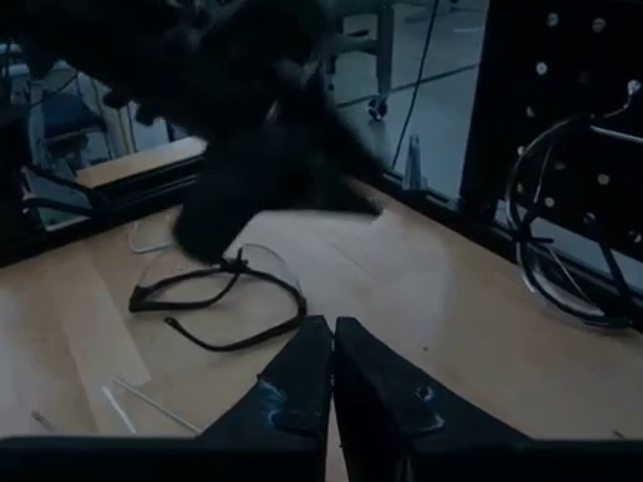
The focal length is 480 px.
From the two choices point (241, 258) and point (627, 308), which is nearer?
point (627, 308)

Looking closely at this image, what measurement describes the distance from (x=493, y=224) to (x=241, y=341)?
9.69 inches

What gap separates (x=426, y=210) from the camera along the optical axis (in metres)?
0.484

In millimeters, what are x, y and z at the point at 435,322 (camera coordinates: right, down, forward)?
(84, 60, 364)

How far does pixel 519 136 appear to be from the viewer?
0.390m

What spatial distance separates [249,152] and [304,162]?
48mm

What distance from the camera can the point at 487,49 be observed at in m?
0.388

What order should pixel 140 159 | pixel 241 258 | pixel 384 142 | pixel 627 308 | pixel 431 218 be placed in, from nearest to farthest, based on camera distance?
pixel 627 308 < pixel 241 258 < pixel 431 218 < pixel 140 159 < pixel 384 142

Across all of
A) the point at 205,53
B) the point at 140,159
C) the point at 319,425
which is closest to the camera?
the point at 319,425

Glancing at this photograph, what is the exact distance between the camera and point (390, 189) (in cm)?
52.1

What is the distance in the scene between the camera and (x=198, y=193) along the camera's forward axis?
0.690 feet

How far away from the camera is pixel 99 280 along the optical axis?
1.379 ft

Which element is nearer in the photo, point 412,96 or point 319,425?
point 319,425

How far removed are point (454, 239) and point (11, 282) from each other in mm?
414

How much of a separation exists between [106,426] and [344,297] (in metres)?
0.197

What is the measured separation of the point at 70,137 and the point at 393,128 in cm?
164.6

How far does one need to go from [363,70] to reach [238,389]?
125.18 inches

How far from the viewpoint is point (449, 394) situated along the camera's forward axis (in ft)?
0.230

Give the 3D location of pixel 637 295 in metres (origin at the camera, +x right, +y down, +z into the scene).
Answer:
(0.220, 0.038, 0.351)

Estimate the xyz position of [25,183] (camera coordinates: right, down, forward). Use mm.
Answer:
(-298, -58, 460)

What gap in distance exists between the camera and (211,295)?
397 millimetres

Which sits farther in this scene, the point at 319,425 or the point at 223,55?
the point at 223,55

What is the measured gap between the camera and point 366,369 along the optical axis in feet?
0.255
